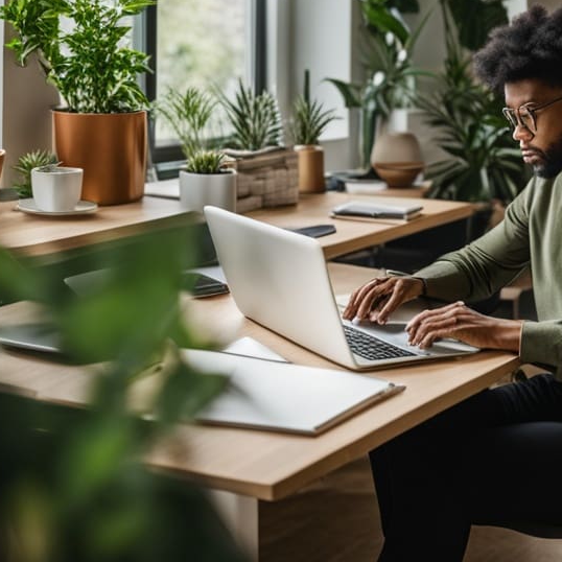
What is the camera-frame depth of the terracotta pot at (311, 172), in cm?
361.5
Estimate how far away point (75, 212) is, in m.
2.753
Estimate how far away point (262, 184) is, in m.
3.279
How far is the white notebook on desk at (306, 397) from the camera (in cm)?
174.1
